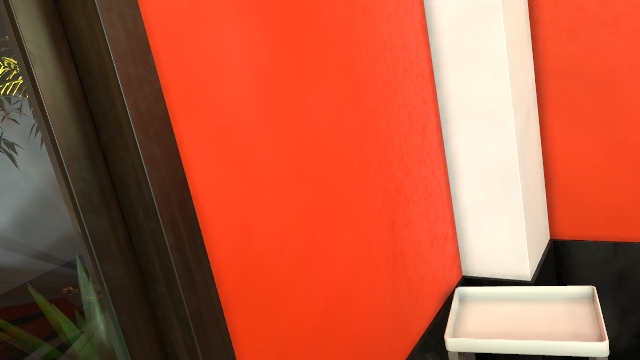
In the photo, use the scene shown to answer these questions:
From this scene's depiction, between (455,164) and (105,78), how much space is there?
109.7 centimetres

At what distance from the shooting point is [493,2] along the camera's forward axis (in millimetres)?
1324

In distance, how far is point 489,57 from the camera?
4.501 feet

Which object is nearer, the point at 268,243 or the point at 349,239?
the point at 268,243

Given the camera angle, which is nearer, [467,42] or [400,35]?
[400,35]

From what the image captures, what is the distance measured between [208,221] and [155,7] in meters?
0.297

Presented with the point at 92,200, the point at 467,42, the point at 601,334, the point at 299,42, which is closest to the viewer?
the point at 92,200

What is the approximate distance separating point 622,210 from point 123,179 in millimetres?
1491

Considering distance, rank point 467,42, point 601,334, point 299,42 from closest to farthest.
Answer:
point 299,42 < point 601,334 < point 467,42

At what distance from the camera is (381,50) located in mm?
1209

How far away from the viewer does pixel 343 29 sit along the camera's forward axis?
1.073m

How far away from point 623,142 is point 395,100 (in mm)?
762

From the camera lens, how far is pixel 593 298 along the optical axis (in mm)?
1388

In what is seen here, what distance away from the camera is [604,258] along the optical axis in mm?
1665

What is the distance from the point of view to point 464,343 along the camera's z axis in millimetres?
1280

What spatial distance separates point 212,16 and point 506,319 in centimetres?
107.3

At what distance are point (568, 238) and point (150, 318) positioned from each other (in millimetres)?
1429

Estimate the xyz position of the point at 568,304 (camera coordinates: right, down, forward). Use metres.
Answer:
(0.654, 0.328, 1.389)

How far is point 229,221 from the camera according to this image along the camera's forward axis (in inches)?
31.08

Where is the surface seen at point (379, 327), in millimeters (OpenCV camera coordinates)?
(132, 328, 1173)

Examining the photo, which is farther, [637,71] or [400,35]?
[637,71]

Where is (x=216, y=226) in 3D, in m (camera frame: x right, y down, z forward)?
(-0.150, 0.068, 0.767)

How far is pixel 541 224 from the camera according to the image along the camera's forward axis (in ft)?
5.393
